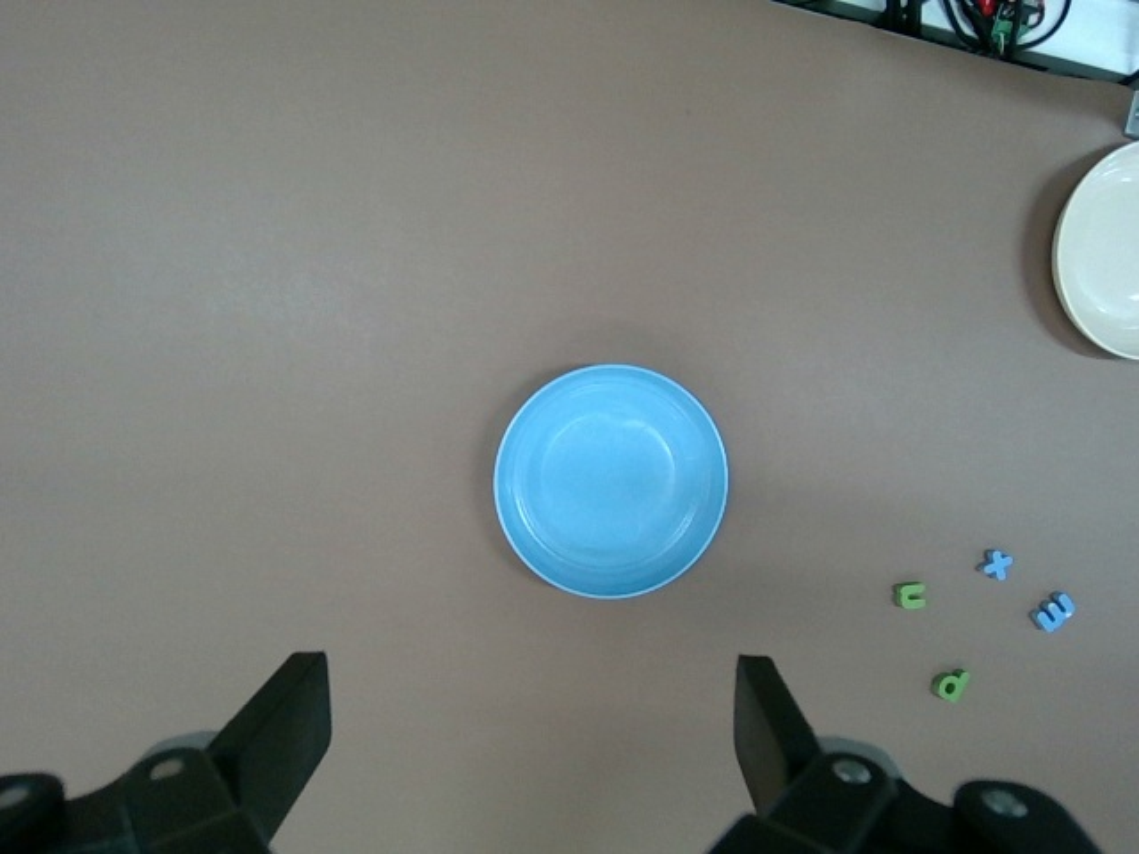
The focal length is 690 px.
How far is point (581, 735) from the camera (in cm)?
62.5
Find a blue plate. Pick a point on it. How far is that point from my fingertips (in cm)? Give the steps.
Where the fingertips would meet: pixel (531, 695), depth ≈ 16.4 cm
Blue plate: pixel (613, 479), depth ≈ 60.5 cm
Ahead = object depth − fingertip depth = 60.5 − 16.4 = 44.1 cm
Right of the fingertips ≈ 4.3 cm
Down from the fingertips ≈ -2.3 cm
Distance = √(ahead² + right² + down²) = √(44.1² + 4.3² + (-2.3)²) = 44.4 cm
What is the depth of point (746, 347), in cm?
61.6
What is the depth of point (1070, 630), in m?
0.676
